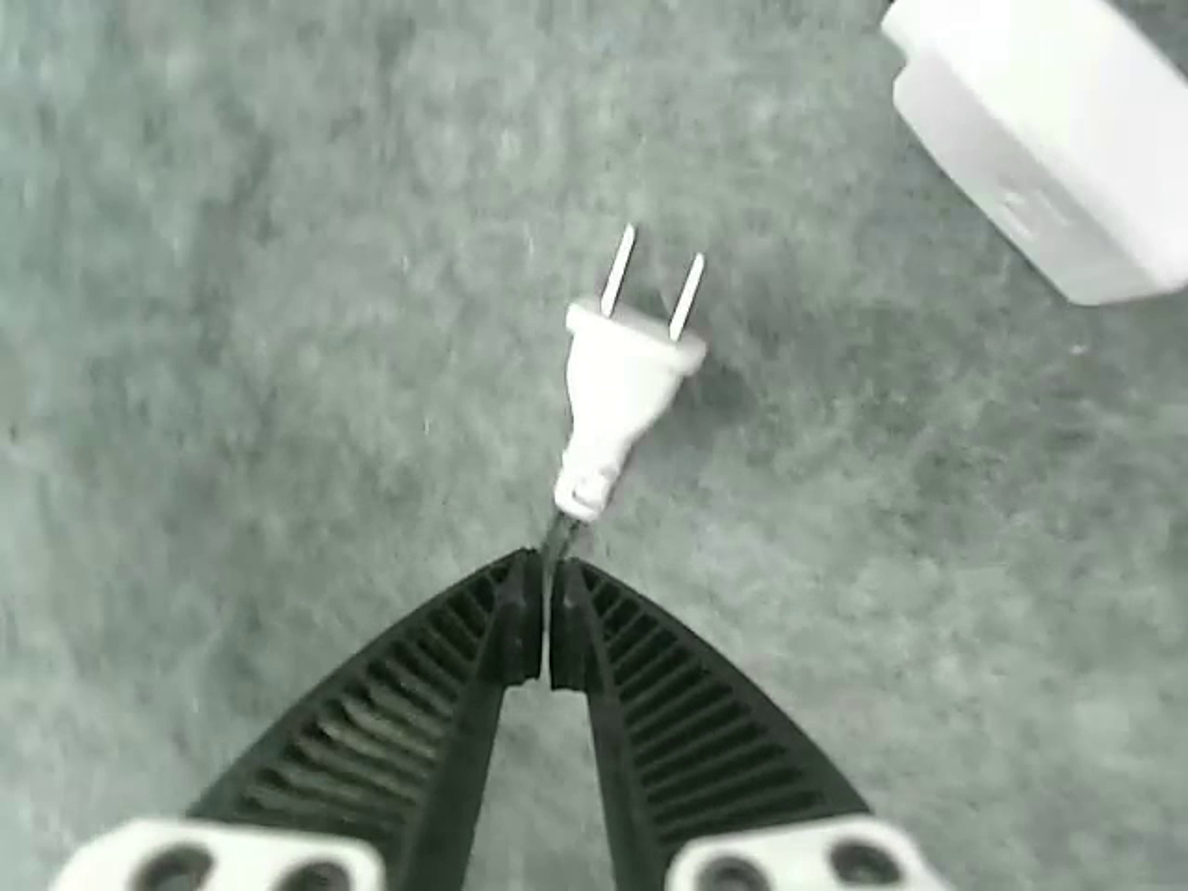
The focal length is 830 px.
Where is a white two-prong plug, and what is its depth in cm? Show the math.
Pixel: (632, 381)
Edge pixels: (570, 341), (668, 408)
Size in the image = √((668 − 570)² + (408 − 341)²) = 119 px
True size ≈ 2.1 cm
Depth = focal length × true size / size in the image = 830 × 2.1 / 119 = 14.6 cm
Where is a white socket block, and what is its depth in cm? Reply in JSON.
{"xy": [1058, 130], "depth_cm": 11.4}
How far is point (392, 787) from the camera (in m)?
0.082
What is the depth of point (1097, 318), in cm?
14.3
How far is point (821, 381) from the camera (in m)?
0.152
